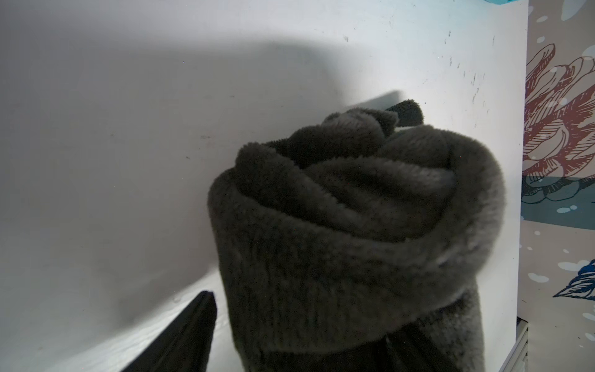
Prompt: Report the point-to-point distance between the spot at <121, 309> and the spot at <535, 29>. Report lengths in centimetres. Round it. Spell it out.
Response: sixty-two centimetres

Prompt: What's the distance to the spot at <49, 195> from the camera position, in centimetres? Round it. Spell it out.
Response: eight centimetres

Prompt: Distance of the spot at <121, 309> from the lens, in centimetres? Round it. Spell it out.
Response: nine centimetres

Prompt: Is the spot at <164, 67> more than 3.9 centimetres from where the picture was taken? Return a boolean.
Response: true

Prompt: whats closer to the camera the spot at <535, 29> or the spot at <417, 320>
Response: the spot at <417, 320>

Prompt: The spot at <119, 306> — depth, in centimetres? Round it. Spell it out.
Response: nine centimetres

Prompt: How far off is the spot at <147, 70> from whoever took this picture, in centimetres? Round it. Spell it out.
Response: nine centimetres

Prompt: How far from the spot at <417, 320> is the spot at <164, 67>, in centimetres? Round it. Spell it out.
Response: fourteen centimetres

